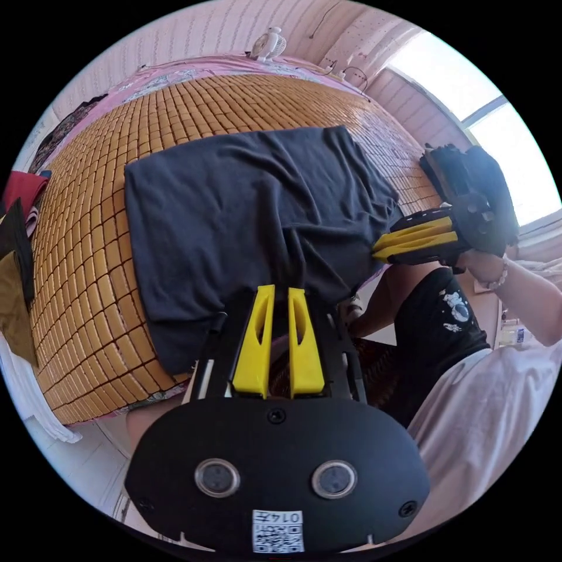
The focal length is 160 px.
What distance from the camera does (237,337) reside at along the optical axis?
0.080 m

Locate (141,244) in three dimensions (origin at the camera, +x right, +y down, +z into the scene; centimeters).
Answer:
(-15.4, -4.6, 13.7)

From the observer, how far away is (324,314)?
0.096 metres

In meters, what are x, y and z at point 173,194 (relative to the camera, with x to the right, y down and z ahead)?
(-0.133, -0.111, 0.155)

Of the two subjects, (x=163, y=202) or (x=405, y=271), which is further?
(x=405, y=271)

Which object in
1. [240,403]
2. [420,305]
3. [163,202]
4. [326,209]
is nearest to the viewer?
[240,403]

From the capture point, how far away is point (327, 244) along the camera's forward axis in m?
0.199

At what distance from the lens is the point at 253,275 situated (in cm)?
17.0

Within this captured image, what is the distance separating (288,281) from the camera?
17.9 centimetres

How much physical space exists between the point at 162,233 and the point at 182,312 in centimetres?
9.0

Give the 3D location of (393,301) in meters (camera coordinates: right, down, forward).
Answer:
(0.270, 0.036, 0.345)

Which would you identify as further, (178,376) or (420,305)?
(420,305)

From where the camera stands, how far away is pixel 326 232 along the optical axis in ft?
0.656

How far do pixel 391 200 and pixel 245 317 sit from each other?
35.1cm

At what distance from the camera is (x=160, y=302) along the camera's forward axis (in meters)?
0.138

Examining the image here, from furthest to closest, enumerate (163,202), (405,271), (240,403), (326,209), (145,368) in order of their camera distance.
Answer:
(405,271) → (326,209) → (163,202) → (145,368) → (240,403)

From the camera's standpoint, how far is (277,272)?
6.98 inches

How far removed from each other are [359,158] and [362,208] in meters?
0.145

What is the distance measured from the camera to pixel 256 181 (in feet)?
0.616

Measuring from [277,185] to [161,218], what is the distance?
5.93 inches

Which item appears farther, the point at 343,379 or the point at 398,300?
the point at 398,300

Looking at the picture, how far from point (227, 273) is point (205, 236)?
48 millimetres

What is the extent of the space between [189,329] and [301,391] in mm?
131
